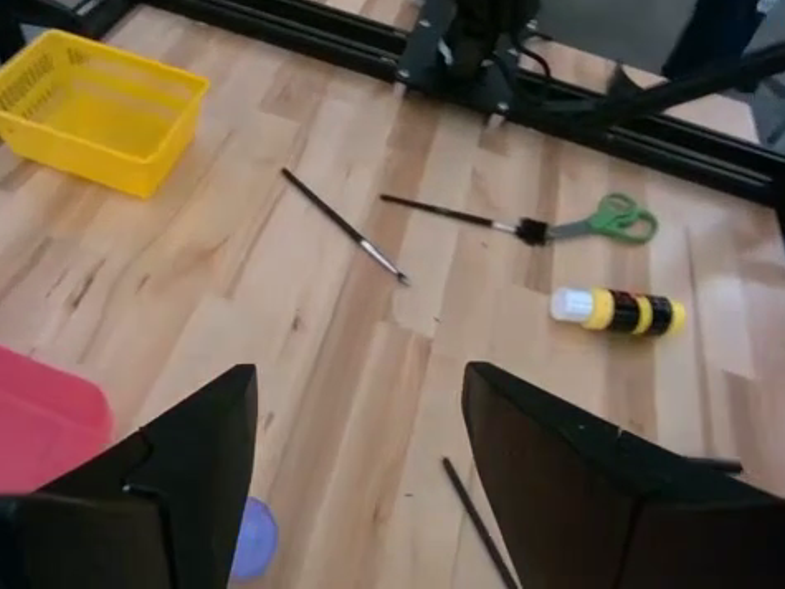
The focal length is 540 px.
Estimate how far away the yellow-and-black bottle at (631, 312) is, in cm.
41.9
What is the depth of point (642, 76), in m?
0.638
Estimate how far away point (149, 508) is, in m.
0.054
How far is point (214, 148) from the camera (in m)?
0.490
